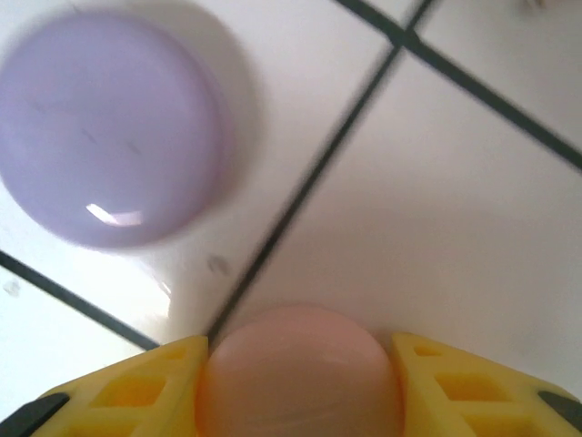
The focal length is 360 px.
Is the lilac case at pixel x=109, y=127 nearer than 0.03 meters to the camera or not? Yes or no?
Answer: No
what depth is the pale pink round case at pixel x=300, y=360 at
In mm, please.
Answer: 74 millimeters
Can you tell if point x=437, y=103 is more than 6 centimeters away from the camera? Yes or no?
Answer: Yes
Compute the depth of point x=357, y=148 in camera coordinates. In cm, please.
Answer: 8.6 centimeters
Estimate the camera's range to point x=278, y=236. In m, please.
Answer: 0.091 meters
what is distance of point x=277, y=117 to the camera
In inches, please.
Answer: 3.4 inches
